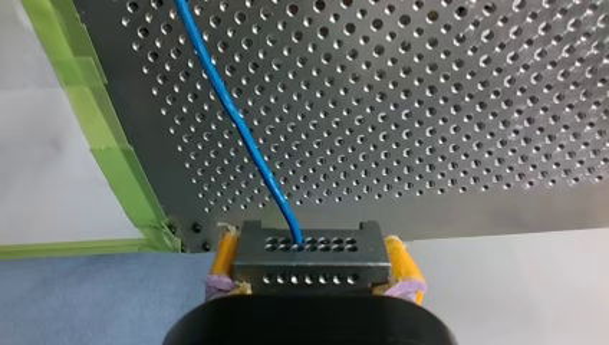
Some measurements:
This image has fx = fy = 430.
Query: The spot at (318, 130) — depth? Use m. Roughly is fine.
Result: Around 0.39 m.
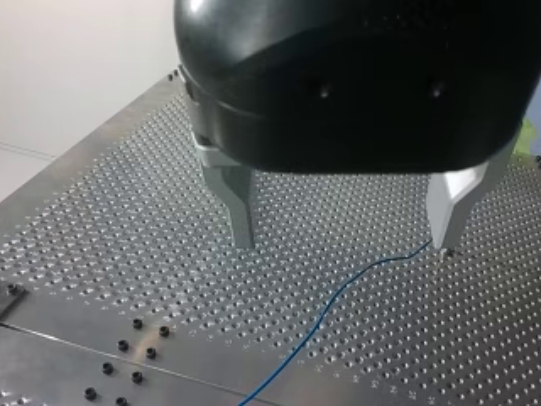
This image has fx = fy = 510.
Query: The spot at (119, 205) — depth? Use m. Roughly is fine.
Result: Around 0.72 m.
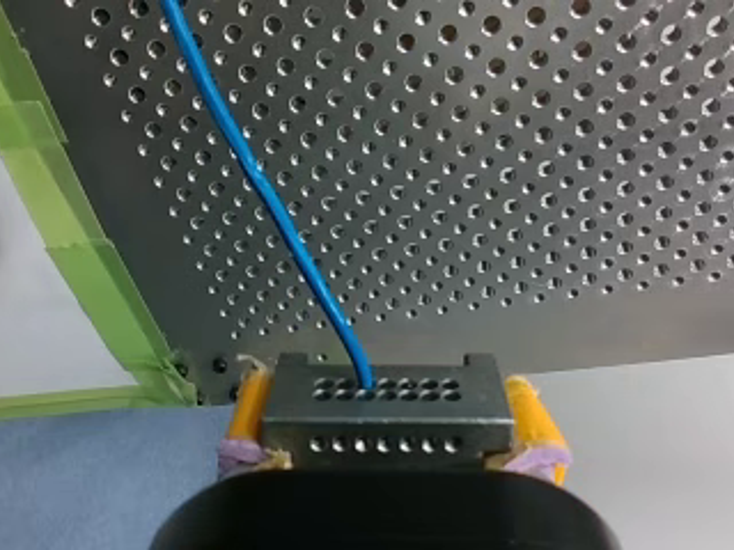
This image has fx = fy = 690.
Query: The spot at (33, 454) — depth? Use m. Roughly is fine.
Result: Around 0.64 m.
